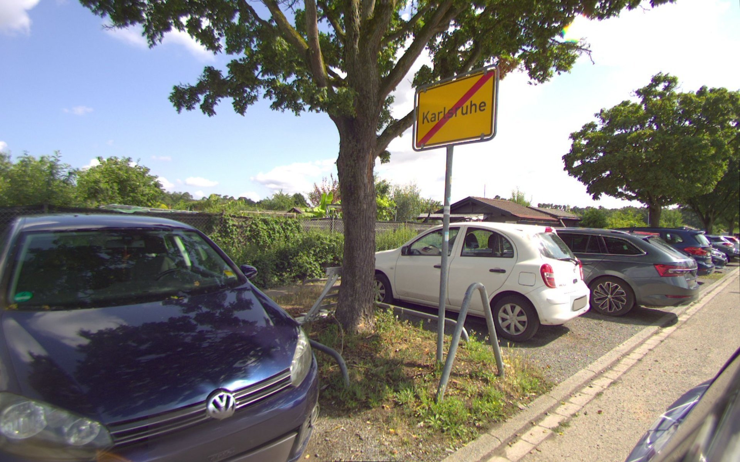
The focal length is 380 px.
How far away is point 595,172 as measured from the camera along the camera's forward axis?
1435 cm

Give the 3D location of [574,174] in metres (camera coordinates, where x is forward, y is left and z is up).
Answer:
(14.23, -7.80, 1.87)

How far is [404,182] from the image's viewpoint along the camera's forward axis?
71.0 feet

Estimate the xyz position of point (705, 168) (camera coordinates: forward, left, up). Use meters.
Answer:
(13.82, -12.28, 2.03)

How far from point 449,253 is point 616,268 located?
3142 mm

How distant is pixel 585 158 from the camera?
15.7 metres

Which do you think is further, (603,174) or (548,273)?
(603,174)

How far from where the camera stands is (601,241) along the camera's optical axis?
22.9ft

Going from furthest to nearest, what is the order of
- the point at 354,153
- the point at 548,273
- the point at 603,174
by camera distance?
1. the point at 603,174
2. the point at 548,273
3. the point at 354,153

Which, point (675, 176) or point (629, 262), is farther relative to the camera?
point (675, 176)

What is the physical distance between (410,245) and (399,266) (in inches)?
18.1

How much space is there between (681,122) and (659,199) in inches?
112

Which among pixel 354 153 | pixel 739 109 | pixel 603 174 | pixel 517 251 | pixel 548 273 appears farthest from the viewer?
pixel 603 174

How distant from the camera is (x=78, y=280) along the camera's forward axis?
12.7 feet

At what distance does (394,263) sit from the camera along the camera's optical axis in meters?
6.54

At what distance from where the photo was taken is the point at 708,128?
46.1 feet

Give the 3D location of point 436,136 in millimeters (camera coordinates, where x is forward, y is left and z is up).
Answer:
(3937, -740, 889)

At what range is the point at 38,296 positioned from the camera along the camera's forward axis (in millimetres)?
3069

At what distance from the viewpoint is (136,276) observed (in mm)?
3388

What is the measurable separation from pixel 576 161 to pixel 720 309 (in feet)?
30.5

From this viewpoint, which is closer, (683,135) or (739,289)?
(739,289)

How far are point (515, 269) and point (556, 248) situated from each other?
1.28 meters

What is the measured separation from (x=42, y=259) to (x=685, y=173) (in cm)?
1779
